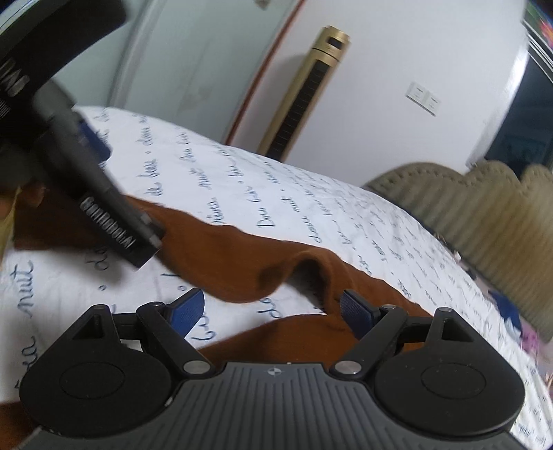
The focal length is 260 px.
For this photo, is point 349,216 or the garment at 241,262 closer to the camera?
the garment at 241,262
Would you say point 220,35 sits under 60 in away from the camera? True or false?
true
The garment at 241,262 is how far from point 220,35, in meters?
0.798 m
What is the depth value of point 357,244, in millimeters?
406 mm
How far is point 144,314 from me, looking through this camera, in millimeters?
82 mm
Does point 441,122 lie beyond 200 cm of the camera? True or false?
false
